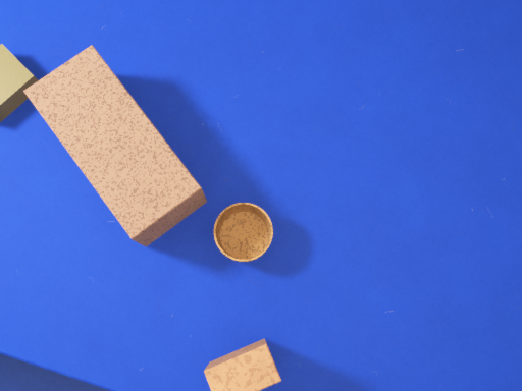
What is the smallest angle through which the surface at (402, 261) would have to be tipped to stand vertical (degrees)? 90
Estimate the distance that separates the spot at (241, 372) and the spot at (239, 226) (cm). 13.3
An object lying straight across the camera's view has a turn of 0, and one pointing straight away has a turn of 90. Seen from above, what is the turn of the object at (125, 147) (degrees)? 52
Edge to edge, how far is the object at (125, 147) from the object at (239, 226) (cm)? 2.0
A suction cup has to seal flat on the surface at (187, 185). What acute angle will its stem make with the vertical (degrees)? 0
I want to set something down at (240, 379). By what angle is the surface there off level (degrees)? 0
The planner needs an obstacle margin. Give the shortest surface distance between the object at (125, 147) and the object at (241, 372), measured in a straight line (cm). 11.4
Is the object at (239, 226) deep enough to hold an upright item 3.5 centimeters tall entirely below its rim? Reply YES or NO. NO
